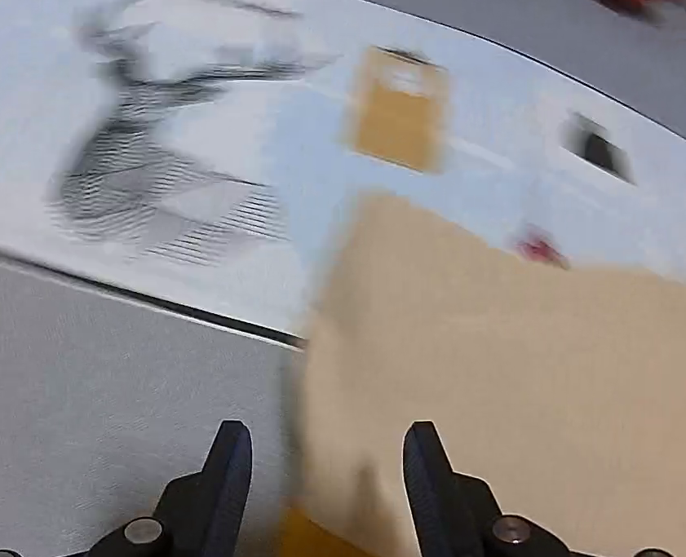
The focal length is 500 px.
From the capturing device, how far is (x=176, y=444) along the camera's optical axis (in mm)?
186

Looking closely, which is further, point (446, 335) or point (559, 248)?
point (559, 248)

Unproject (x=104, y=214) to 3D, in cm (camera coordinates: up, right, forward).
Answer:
(3.3, -11.8, 22.9)

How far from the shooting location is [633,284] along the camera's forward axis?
0.896 feet

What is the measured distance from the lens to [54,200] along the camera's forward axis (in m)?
0.225

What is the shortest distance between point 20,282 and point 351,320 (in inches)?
6.15

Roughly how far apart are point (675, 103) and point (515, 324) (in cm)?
43.7

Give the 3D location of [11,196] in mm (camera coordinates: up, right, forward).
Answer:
(45, -172, 220)

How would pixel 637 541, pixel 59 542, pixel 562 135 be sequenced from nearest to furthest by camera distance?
1. pixel 59 542
2. pixel 637 541
3. pixel 562 135

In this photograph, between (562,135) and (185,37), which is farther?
(562,135)

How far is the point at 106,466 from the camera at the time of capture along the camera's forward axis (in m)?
0.174

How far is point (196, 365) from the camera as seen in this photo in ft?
0.671

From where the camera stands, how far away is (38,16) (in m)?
0.293

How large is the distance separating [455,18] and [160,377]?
0.385 metres

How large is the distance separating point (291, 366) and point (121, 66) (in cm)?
22.2

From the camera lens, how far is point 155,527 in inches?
2.86

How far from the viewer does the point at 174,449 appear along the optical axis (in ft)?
0.608

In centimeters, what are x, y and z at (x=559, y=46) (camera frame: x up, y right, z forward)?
(23.3, 21.5, 43.1)

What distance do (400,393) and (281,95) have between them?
19.5 cm

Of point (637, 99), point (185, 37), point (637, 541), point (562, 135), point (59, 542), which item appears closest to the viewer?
point (59, 542)

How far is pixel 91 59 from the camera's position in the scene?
0.279 metres

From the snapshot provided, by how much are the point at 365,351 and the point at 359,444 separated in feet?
0.132

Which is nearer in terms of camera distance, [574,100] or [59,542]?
[59,542]
